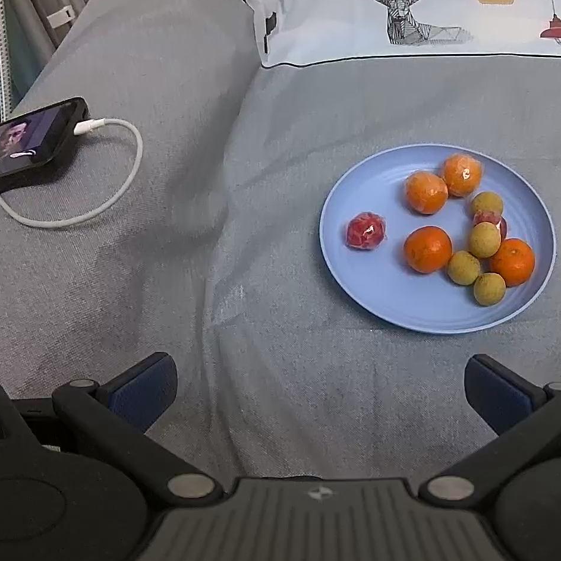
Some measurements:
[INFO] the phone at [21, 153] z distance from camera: 24.2 cm
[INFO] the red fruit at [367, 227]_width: 3.2 cm
